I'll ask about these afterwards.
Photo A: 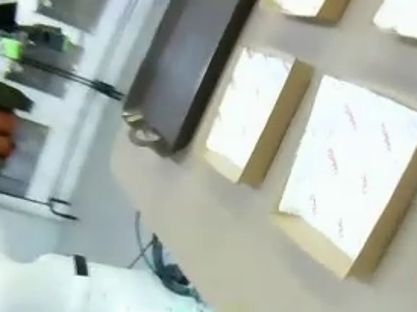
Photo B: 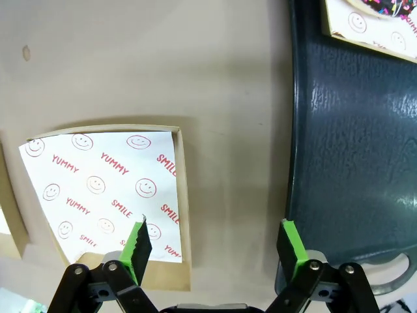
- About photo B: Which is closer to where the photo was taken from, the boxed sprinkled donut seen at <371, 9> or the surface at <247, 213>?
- The boxed sprinkled donut seen at <371, 9> is in front.
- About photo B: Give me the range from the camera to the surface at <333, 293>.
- It's 8.2cm away.
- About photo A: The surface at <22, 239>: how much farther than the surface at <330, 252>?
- Approximately 373.7cm.
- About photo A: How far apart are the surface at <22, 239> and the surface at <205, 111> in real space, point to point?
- approx 378.9cm
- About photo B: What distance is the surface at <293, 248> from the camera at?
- 10.1cm or so.
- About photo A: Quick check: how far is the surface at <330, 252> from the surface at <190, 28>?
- roughly 57.3cm
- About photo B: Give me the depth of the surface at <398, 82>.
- Looks like 14.9cm.
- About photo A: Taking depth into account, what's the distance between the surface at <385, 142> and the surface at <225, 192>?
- Best guess: 24.9cm.
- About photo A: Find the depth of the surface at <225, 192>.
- Roughly 64.4cm from the viewpoint.
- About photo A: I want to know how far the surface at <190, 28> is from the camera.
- The surface at <190, 28> sits about 91.3cm away.
